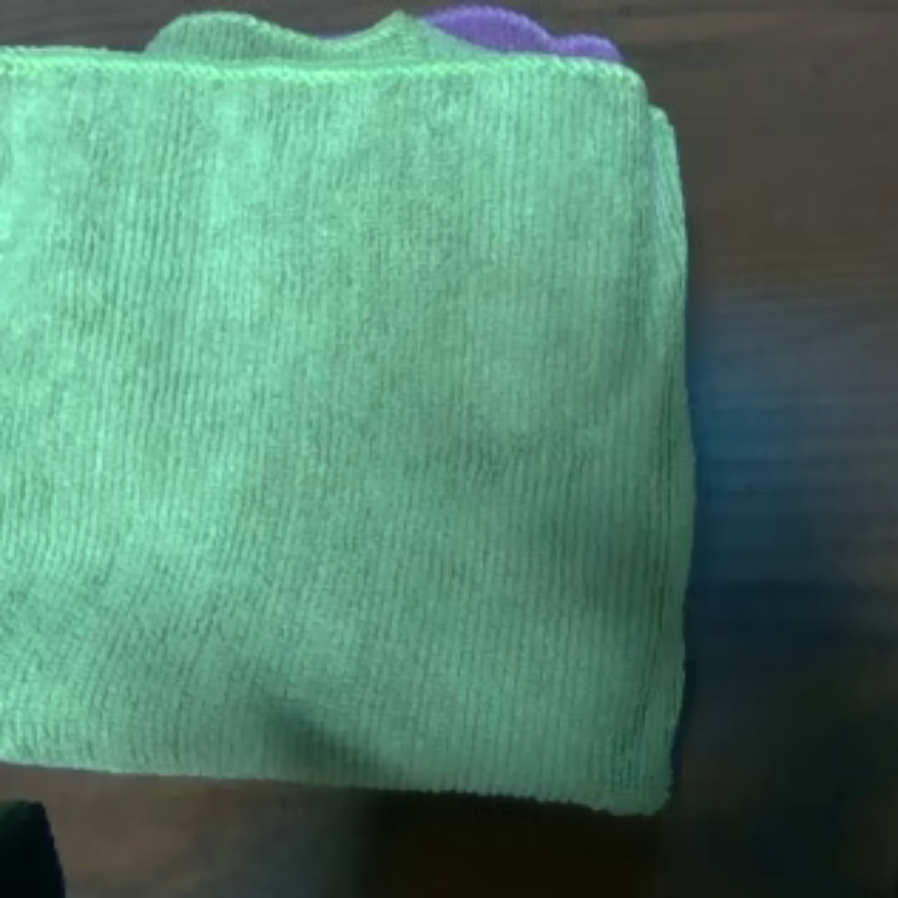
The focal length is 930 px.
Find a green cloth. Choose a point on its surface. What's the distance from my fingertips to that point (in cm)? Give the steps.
Where the fingertips would meet: pixel (452, 840), depth ≈ 9.5 cm
Green cloth: pixel (262, 527), depth ≈ 15.7 cm
Forward = object depth − fingertip depth = 15.7 − 9.5 = 6.2 cm
Right of the fingertips ≈ -3.3 cm
Down from the fingertips ≈ -3.2 cm
Straight-line distance = √(forward² + right² + down²) = √(6.2² + (-3.3)² + (-3.2)²) = 7.7 cm
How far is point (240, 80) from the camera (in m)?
0.17
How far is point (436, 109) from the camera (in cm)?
15.9
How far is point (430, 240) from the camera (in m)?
0.16
